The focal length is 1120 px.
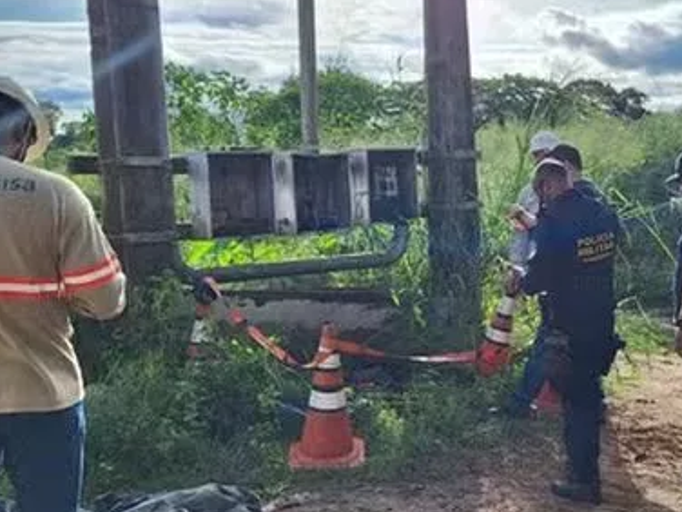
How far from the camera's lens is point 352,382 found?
7028mm

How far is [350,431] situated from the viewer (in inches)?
233

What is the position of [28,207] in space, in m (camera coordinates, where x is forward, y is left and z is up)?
(3.39, 0.91, 0.14)

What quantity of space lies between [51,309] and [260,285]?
4.39 m

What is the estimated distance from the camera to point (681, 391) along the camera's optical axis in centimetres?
740

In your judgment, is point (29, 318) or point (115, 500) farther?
point (115, 500)

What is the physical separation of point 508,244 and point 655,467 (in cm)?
272

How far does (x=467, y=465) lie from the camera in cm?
577

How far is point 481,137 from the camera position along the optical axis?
42.3 ft

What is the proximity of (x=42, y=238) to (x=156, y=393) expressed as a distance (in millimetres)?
2744

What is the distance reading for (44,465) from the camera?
3535 millimetres

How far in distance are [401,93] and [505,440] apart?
219 inches

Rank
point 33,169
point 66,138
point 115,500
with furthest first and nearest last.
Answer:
1. point 66,138
2. point 115,500
3. point 33,169

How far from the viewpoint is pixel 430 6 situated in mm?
7581

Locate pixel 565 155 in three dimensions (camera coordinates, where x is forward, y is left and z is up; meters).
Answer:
(6.41, -1.30, 0.59)

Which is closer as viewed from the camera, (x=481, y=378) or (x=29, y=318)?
(x=29, y=318)

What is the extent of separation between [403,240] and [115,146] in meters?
2.02

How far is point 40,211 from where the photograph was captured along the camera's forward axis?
11.2 ft

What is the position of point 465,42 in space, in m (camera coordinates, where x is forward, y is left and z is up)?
(7.61, -0.85, 1.46)

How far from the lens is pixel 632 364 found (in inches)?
298

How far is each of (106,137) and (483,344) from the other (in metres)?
2.63

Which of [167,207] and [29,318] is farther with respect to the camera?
[167,207]

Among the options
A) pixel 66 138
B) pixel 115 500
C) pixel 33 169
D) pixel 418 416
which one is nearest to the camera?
pixel 33 169
